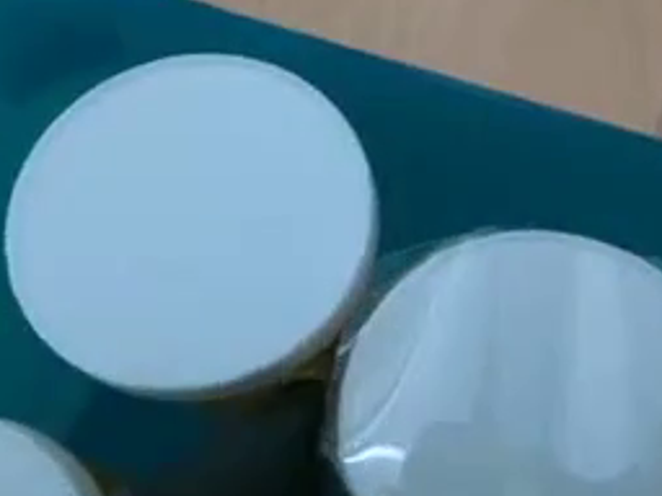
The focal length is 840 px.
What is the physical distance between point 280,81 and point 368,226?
0.077ft

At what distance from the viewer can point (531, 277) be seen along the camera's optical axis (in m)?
0.09

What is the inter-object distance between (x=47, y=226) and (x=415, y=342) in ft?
0.16

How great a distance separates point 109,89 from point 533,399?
6.7 centimetres

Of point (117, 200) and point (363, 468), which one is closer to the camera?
point (363, 468)

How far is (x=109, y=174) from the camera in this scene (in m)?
0.11

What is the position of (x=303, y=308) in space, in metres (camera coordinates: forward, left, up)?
(0.100, 0.003, -0.007)

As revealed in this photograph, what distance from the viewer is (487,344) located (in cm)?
8.7

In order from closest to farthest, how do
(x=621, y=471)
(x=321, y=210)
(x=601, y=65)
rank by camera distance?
1. (x=621, y=471)
2. (x=321, y=210)
3. (x=601, y=65)

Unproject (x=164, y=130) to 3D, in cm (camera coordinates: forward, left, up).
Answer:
(11.0, 2.0, 1.5)

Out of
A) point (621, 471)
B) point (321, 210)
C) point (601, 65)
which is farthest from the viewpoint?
point (601, 65)

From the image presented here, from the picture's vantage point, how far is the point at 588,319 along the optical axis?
3.41 inches

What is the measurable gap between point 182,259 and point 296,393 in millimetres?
21

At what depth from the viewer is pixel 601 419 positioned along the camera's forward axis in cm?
8.3

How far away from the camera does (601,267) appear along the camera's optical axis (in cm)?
8.8

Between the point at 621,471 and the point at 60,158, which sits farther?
the point at 60,158

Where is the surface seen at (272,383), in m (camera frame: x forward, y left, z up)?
(0.103, 0.007, -0.016)

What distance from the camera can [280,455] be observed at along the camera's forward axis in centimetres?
8.8

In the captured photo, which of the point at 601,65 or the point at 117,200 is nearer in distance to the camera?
the point at 117,200

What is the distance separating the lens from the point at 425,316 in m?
0.09

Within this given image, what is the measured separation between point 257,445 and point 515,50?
0.13 metres

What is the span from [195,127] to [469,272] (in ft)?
0.14

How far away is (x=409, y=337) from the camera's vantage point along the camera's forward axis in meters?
0.09
